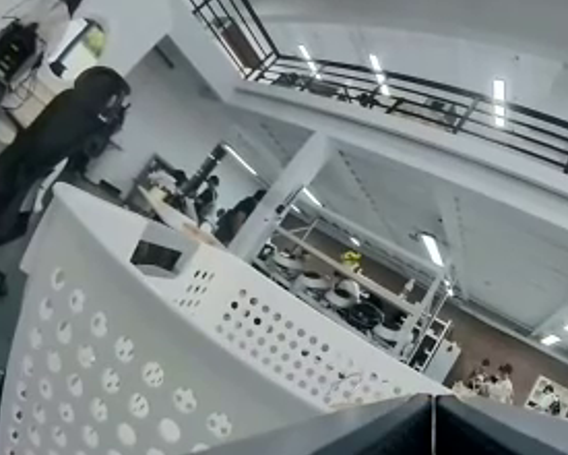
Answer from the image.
please estimate depth for the spot at pixel <362, 172>
Answer in centimeters. Round it.

Depth: 448 centimeters.

Estimate the distance from the camera to the spot at pixel <438, 27>. Answer in centimeters. Round it.

The camera is 397 centimeters from the spot at pixel <438, 27>.

Which of these is closer to the viewer: the spot at pixel <333, 135> or the spot at pixel <244, 317>?

Looks like the spot at pixel <244, 317>.

Quick check: how far is the spot at pixel <244, 317> from the spot at pixel <321, 1>? Answer in centimeters. Round it.

That's roughly 669 centimeters.

